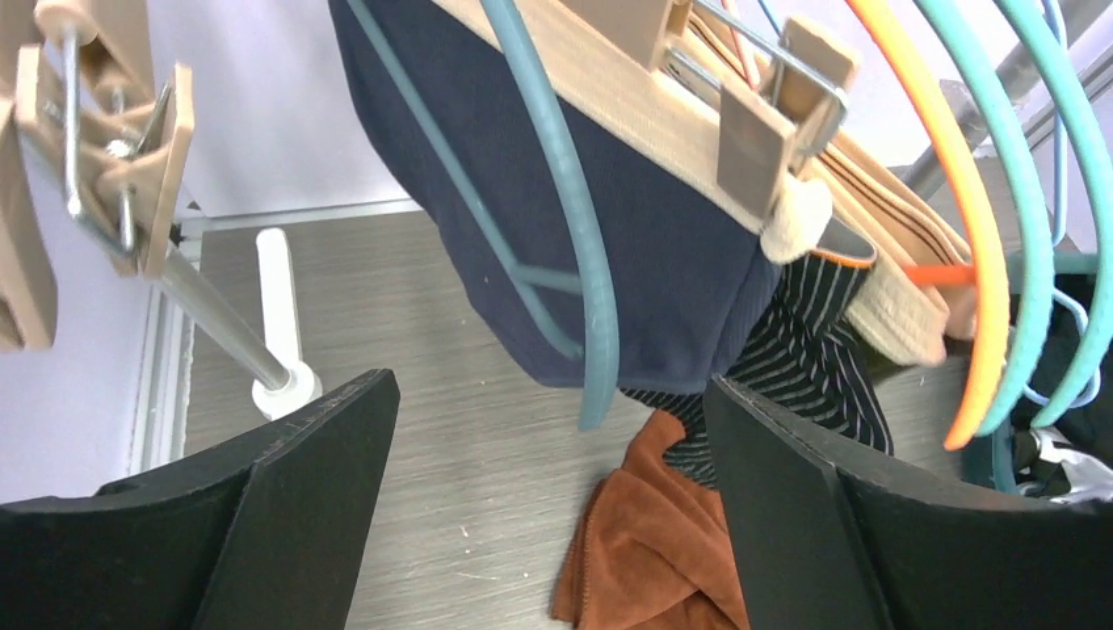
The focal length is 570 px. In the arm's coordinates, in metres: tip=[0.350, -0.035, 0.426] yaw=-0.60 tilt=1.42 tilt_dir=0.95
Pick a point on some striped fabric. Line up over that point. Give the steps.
Striped fabric: pixel (801, 366)
Going straight down, the gripper lands at: (504, 579)
Gap right in the picture ≈ 0.109 m
Gap up in the picture ≈ 0.039 m
Picture right, in the arm's axes = (cos(yaw), sin(yaw)) = (cos(-0.60), sin(-0.60)) = (0.825, -0.565)
Picture up, in the arm's axes = (-sin(yaw), cos(yaw)) = (0.565, 0.825)
Move = gap right × picture right + gap up × picture up = 0.109 × (0.825, -0.565) + 0.039 × (0.565, 0.825) = (0.112, -0.029) m
New position = tip + move = (0.350, -0.035) + (0.112, -0.029) = (0.462, -0.064) m
Distance to move = √(0.112² + (-0.029)²) = 0.116 m
Already lined up (within 0.02 m)? 0.116 ≥ 0.02, so no
